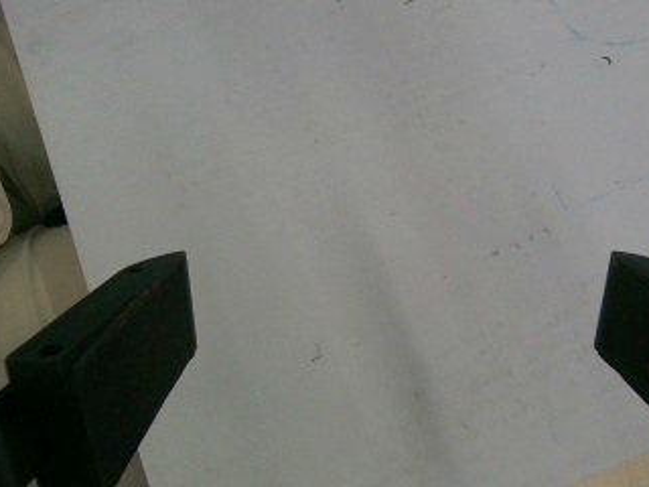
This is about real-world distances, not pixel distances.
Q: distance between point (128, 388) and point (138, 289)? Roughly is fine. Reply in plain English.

Estimated: 17 mm.

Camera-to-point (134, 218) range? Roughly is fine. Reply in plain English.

242 mm, roughly.

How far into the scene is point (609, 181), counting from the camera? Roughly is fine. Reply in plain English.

It's 219 mm away.

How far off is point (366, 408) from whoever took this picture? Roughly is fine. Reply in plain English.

I'd say 210 mm.

